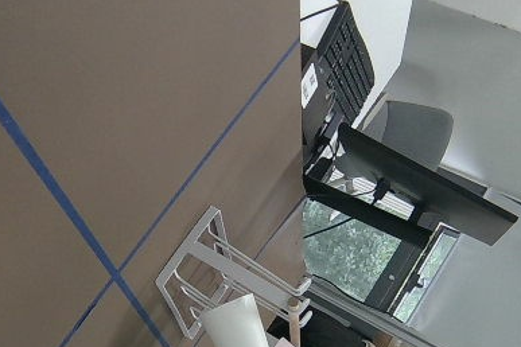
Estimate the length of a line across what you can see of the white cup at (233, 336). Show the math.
True size ≈ 6.4 cm
Edges: (214, 344), (261, 325)
Apparent size = sqrt((261 - 214)^2 + (344 - 325)^2) = 51 px
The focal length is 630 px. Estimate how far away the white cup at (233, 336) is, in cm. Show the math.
Depth = focal length * true size / apparent size = 630 * 6.4 / 51 = 79.1 cm
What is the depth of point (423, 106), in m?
2.367
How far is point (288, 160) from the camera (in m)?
1.019
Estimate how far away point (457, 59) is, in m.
2.401
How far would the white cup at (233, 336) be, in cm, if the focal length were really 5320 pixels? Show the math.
Depth = focal length * true size / apparent size = 5320 * 6.4 / 51 = 667.6 cm
